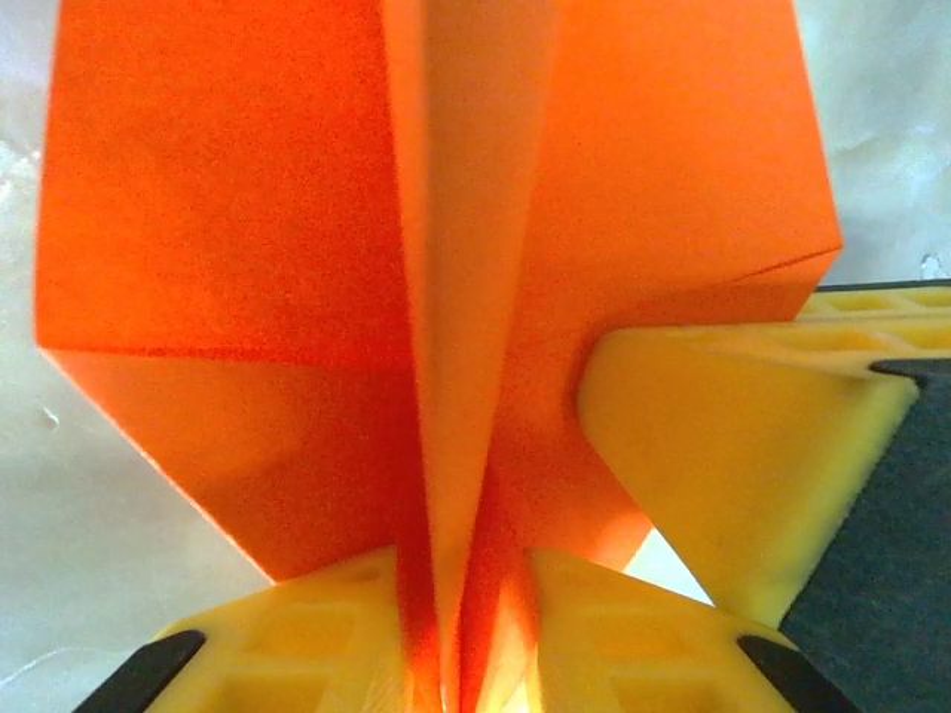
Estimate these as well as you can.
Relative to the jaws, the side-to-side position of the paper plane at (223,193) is 2.9 centimeters left.
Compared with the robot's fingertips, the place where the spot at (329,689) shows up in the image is lower.
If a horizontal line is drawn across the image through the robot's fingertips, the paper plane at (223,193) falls above it.
